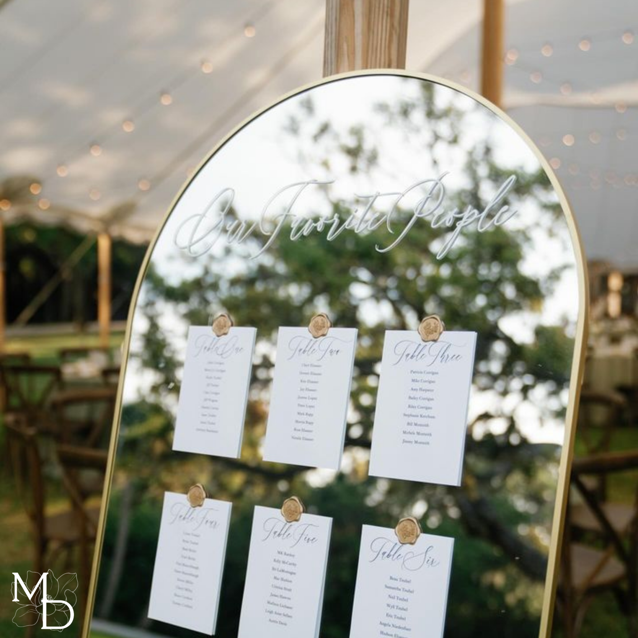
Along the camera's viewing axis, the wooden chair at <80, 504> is 467 centimetres out.
